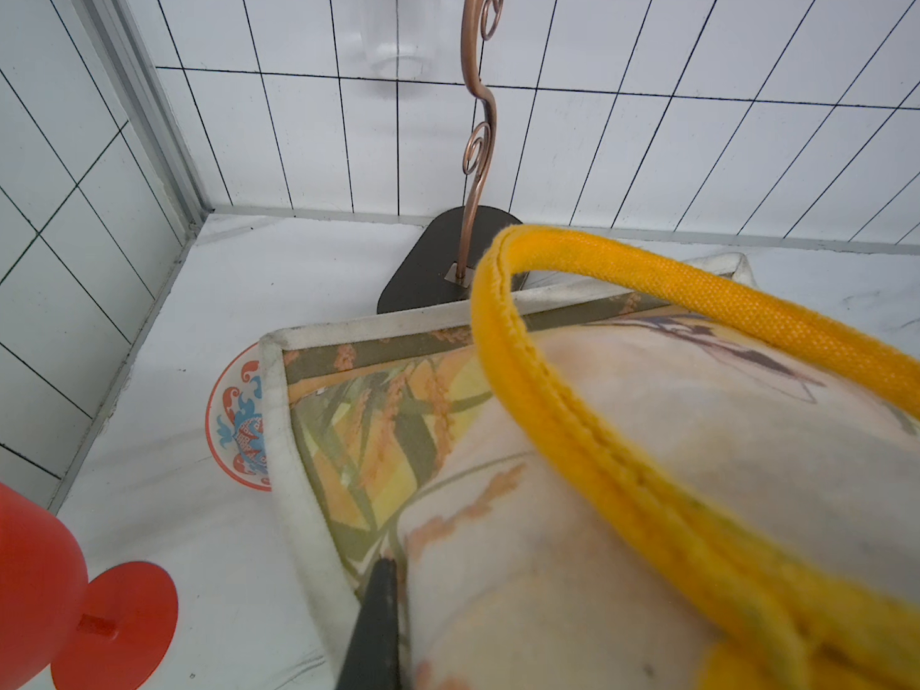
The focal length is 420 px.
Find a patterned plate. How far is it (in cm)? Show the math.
Location: (233, 407)
Edges: (230, 363), (240, 482)
Size in the image = √((240 − 230)² + (482 − 363)²) = 119 px
Actual size ≈ 8.4 cm
Distance = focal length × actual size / size in the image = 420 × 8.4 / 119 = 29.6 cm
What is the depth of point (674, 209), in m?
0.485
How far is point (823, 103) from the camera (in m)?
0.392
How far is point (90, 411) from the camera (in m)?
0.386
